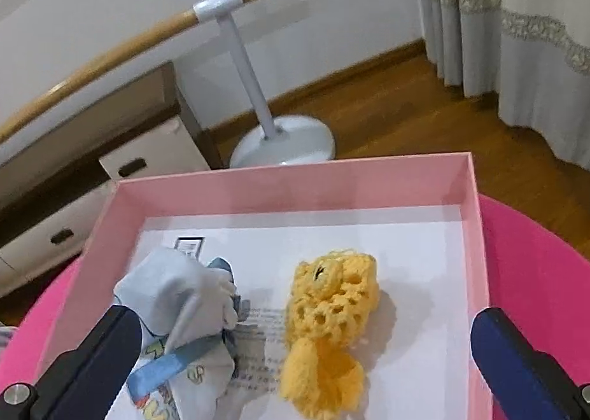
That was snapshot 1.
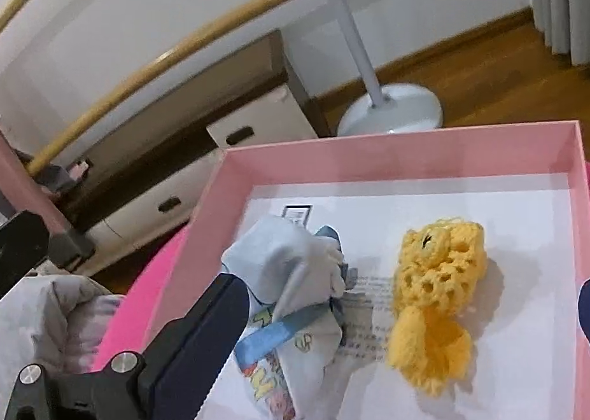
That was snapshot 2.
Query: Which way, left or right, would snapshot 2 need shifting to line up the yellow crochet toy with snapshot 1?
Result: left
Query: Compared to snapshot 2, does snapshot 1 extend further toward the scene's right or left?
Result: right
